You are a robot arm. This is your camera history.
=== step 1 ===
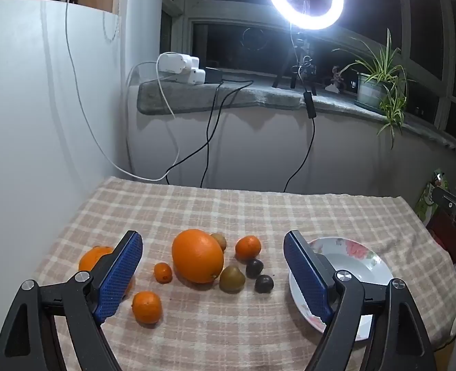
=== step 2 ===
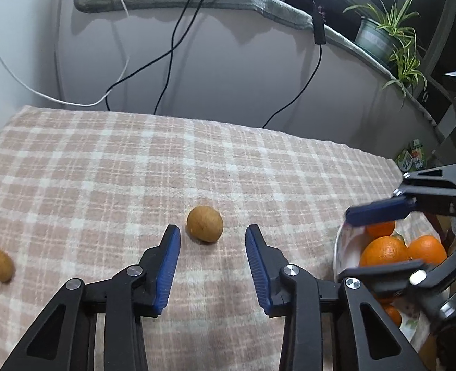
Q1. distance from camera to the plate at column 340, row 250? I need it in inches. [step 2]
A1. 7.0 in.

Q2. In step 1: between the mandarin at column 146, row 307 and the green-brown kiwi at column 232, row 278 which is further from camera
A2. The green-brown kiwi.

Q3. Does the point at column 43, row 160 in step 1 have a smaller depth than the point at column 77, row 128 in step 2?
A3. No.

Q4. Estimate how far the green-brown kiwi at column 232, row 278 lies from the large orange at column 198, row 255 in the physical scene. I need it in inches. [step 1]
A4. 2.1 in.

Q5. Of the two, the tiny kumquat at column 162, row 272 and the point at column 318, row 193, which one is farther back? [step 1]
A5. The point at column 318, row 193.

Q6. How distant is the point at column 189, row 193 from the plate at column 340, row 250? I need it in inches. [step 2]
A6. 6.2 in.

